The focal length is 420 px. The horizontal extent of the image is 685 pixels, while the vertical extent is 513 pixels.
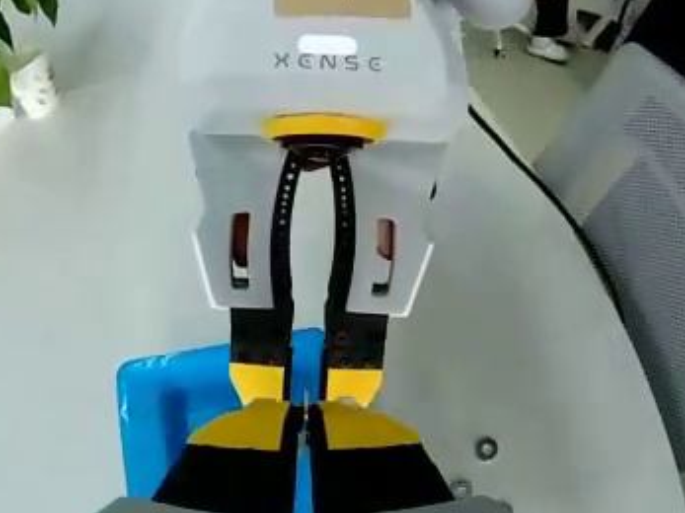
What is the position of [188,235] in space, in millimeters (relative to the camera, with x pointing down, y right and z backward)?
(-15, -122, -314)

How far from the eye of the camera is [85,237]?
0.307 metres

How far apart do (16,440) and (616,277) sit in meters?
0.502

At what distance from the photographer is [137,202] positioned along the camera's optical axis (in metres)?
0.330

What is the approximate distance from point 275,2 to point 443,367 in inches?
9.71

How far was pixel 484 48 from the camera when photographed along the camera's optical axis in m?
1.794

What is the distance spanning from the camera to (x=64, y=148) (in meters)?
0.366

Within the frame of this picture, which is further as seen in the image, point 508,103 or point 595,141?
point 508,103

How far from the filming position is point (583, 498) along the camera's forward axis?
212mm

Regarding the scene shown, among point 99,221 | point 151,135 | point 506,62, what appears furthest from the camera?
point 506,62

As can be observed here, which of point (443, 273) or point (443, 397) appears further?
point (443, 273)

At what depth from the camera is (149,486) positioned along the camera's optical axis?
0.593 ft

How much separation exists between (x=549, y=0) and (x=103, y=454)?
2.279 m

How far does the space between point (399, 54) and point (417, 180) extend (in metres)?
0.071

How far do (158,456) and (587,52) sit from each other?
8.493 ft

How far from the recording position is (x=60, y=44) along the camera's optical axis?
0.505 m

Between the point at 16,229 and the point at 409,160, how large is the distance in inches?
14.61

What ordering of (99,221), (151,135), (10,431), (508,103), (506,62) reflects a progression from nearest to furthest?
(10,431) < (99,221) < (151,135) < (508,103) < (506,62)

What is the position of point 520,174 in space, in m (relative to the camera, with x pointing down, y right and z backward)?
(-0.073, 0.169, -0.363)

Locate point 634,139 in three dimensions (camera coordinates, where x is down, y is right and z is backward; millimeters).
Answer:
(-96, 267, -297)

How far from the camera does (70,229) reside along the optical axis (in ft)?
1.018

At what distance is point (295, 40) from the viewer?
66 mm

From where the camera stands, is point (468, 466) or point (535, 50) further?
point (535, 50)
